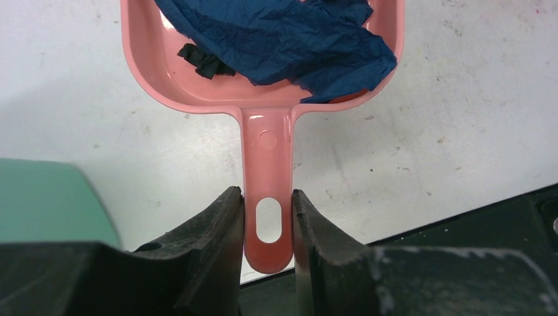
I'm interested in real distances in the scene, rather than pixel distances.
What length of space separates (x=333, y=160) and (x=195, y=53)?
26.3 cm

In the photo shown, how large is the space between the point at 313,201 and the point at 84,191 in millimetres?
304

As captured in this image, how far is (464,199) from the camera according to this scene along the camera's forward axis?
368mm

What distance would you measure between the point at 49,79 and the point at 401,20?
1.534 feet

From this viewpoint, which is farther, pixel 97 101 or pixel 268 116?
pixel 97 101

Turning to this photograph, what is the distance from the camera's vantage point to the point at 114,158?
395mm

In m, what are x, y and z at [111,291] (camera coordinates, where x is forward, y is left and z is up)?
(0.036, 0.021, -0.017)

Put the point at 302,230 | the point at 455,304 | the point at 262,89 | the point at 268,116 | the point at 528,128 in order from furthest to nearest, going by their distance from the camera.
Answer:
the point at 528,128 > the point at 262,89 > the point at 268,116 > the point at 302,230 > the point at 455,304

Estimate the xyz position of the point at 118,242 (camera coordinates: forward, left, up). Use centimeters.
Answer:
(39.0, 21.9, -11.2)

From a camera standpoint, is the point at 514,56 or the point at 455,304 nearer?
the point at 455,304

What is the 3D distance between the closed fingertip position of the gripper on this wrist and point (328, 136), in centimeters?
24.5

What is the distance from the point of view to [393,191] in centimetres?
37.4

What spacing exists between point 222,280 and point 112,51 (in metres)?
0.421

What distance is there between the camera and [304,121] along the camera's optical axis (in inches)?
14.96

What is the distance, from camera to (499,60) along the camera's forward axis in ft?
1.199

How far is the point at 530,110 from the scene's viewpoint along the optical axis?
36.3 centimetres

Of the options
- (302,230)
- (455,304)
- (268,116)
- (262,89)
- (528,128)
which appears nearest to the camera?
(455,304)

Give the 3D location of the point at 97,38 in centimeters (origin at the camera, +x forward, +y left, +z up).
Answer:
(39.6, 25.3, 17.3)

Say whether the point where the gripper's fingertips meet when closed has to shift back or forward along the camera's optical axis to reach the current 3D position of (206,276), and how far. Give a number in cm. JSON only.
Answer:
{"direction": "back", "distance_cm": 8.2}

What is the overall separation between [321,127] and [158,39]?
0.843 ft

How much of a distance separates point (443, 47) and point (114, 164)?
472mm

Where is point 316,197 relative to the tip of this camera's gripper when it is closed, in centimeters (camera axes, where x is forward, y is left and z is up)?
(23.0, -5.7, -3.0)

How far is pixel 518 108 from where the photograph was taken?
1.195 ft

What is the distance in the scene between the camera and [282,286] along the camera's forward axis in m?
0.382

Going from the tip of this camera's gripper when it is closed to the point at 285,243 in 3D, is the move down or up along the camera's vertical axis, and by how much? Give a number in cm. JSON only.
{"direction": "down", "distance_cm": 2.2}

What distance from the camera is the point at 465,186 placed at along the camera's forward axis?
368mm
